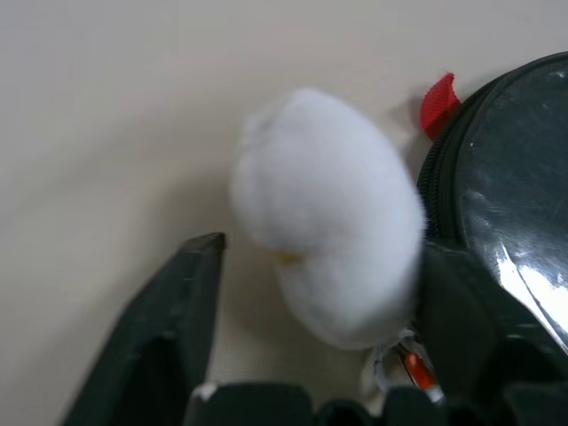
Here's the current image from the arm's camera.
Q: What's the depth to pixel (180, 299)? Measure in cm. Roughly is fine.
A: About 7 cm.
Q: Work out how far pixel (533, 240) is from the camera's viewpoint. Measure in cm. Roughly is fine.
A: About 11 cm.
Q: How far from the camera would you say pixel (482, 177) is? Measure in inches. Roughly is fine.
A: About 5 in.
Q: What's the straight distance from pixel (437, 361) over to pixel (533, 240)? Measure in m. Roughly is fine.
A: About 0.06 m.
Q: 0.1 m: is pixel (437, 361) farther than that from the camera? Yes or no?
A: No.
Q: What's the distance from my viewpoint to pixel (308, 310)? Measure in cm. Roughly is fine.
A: About 8 cm.
